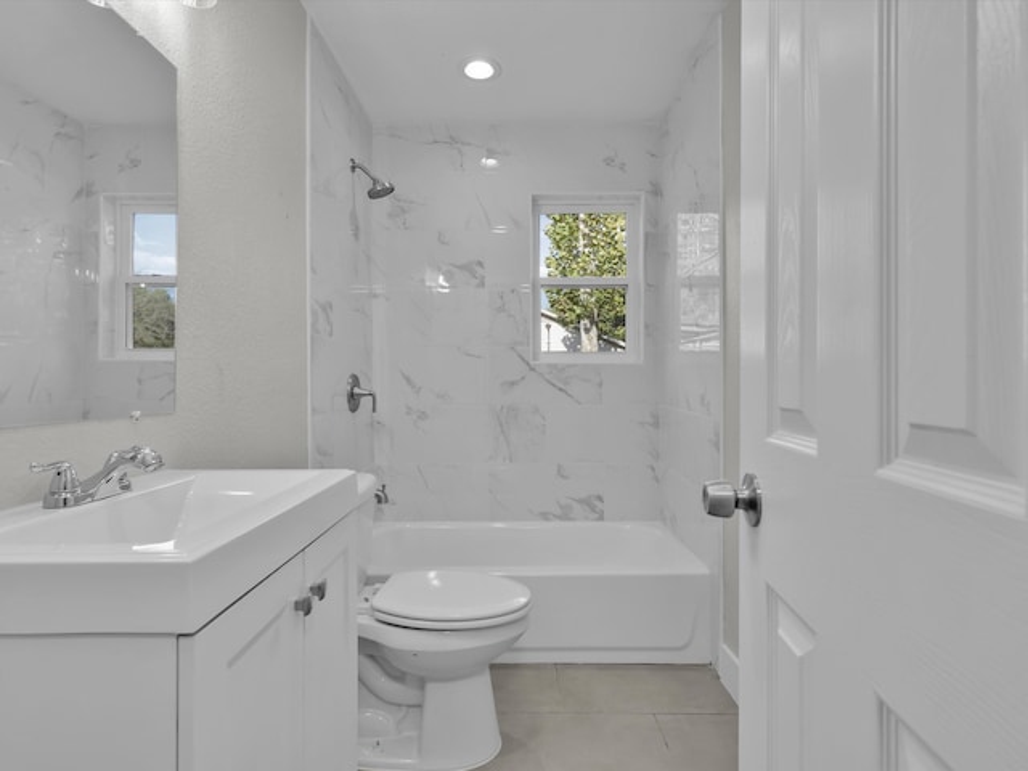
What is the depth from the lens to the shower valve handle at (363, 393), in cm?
289.3
